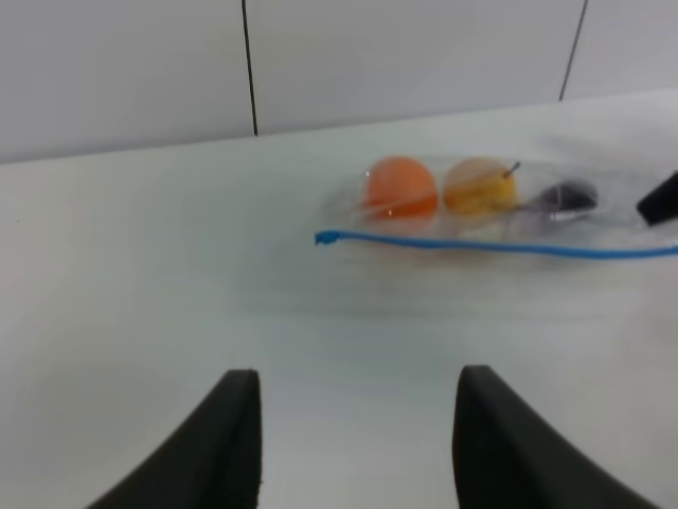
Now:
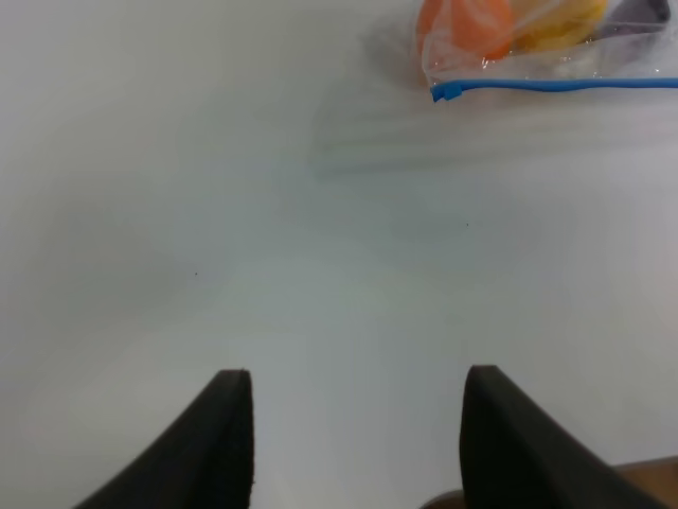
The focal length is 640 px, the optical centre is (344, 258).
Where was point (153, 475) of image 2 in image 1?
on the gripper
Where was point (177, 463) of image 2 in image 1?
on the gripper
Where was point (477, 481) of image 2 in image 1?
on the gripper
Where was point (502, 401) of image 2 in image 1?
on the gripper
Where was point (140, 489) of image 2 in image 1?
on the gripper
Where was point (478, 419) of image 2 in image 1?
on the gripper
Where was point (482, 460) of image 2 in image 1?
on the gripper
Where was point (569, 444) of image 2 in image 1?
on the gripper
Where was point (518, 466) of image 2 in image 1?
on the gripper
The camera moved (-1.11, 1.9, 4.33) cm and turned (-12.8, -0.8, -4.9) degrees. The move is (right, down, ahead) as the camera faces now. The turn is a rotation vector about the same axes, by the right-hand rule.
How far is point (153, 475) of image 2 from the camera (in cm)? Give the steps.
In image 1: it moves with the camera, so can't triangulate
Depth by eye: about 8.5 cm
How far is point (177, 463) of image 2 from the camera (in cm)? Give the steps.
In image 1: it moves with the camera, so can't triangulate
Depth by eye: about 8.8 cm
